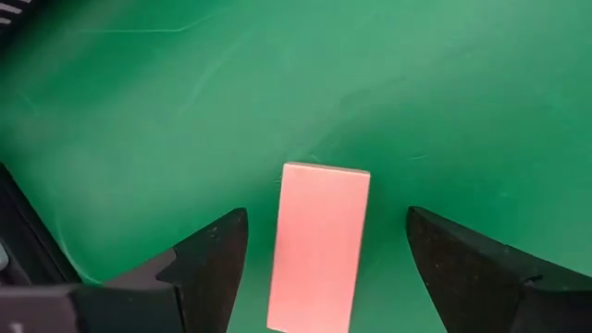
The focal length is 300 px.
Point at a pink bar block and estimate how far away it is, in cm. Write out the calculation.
Location: (324, 198)
Opposite edges: (275, 245), (358, 255)
Size in the image = √((358 − 275)² + (255 − 245)²) = 84 px
Actual size ≈ 2.9 cm
Distance from the camera = focal length × actual size ÷ size in the image = 300 × 2.9 ÷ 84 = 10.4 cm
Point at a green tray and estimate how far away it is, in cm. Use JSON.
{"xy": [167, 95], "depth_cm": 12.6}
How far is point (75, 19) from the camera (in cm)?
12.9
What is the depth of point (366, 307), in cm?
12.1
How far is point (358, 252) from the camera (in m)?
0.102
